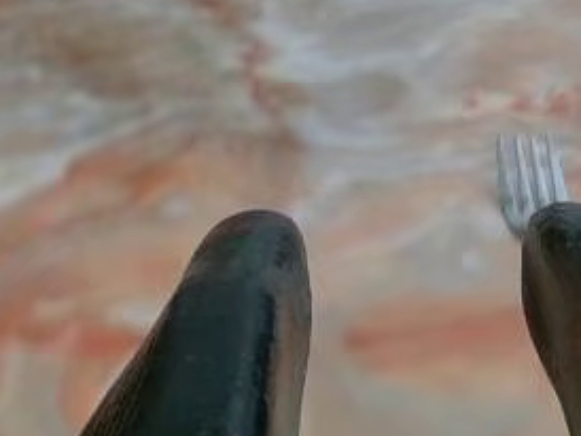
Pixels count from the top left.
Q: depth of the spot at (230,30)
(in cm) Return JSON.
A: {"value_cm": 53.6}
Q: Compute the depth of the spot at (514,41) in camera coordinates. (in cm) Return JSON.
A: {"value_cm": 48.9}
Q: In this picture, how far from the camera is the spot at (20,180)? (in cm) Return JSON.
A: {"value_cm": 35.6}
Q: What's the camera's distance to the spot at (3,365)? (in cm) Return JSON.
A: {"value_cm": 24.9}
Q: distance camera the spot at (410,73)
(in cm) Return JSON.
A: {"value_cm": 44.9}
